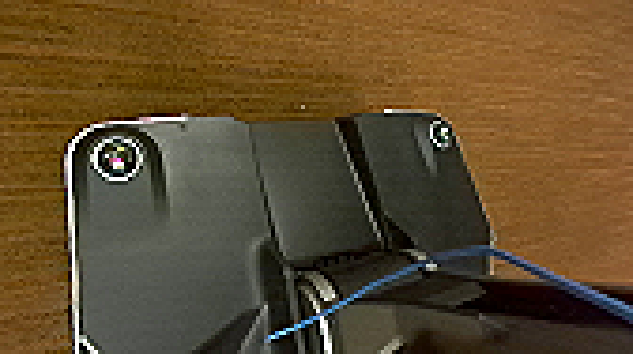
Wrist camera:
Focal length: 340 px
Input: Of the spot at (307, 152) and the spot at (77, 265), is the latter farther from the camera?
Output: no
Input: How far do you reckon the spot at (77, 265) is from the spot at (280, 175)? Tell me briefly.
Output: 286 mm
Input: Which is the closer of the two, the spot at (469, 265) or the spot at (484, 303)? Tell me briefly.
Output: Pretty sure it's the spot at (484, 303).
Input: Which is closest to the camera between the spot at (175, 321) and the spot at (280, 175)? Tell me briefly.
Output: The spot at (175, 321) is closer.
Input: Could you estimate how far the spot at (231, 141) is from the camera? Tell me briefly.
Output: The spot at (231, 141) sits about 496 mm away.
